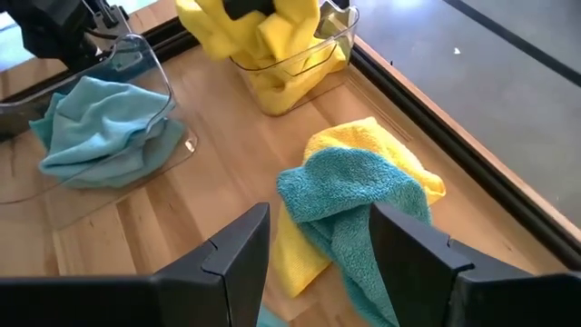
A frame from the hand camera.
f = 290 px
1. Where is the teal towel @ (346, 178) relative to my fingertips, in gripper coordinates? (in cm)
3.7 centimeters right, then 5.9 centimeters down, then 16.8 centimeters forward
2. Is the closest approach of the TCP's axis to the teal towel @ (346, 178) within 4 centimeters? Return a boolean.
False
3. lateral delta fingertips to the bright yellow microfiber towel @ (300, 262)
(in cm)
0.7 centimeters left
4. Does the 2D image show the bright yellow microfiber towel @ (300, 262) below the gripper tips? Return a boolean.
True
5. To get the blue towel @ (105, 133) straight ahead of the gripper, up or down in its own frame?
Down
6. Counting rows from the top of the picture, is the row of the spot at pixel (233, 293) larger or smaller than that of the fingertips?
Larger
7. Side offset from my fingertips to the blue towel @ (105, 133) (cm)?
25.5 centimeters left
